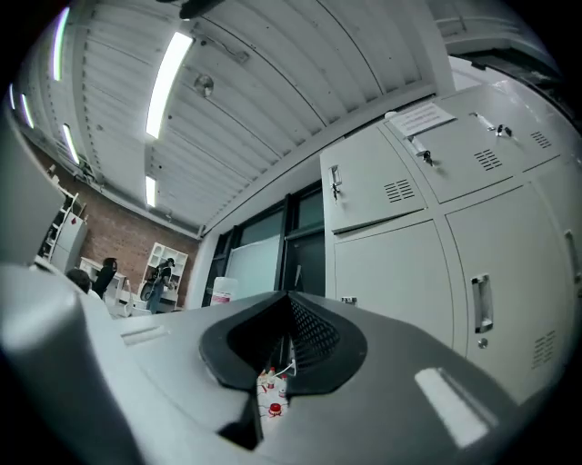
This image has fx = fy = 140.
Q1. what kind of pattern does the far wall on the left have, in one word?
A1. brick

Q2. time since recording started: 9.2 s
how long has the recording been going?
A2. it's been going for 9.2 s.

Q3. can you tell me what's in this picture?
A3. it's a fisheye view from a gripper in a room with pale metal cabinets on the right, long ceiling lights, and some people near shelves on the far left.

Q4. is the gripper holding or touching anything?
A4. there's a white item with red markings showing at the dark jaws, but it's not clear if it's being gripped.

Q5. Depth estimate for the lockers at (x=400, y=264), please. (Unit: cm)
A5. 24.9cm

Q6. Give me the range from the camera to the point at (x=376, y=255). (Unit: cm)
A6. 29.4cm

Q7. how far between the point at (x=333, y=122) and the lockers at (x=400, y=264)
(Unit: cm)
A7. 167.1cm

